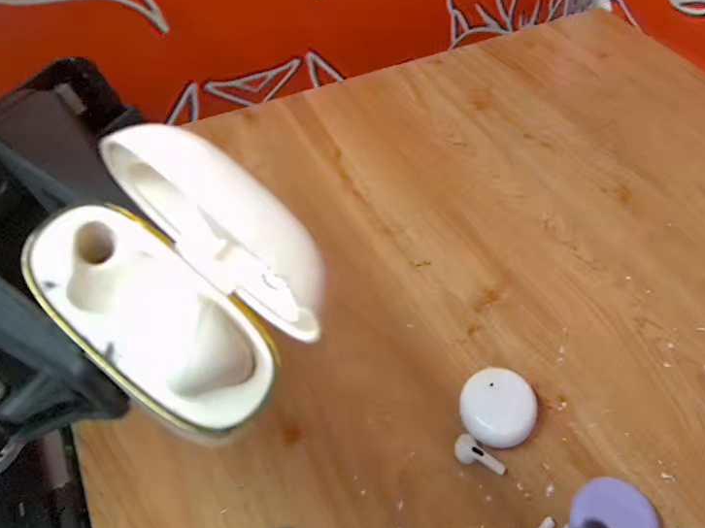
1. Which is it in the photo: is the charging case located at (x=166, y=286) to the left or to the right of the white earbud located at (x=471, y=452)?
Options: right | left
left
2. Considering only width, is the charging case located at (x=166, y=286) narrow enough to pass between fingers opened to 110 mm?
Options: No | Yes
Yes
3. If a person carried the white earbud to the charging case located at (x=166, y=286), would they be moving it farther from the camera or closer to the camera?
Options: farther | closer
closer
4. To be placed on the charging case located at (x=166, y=286), does the white earbud have to go down or up in the frame?
Options: up | down
up
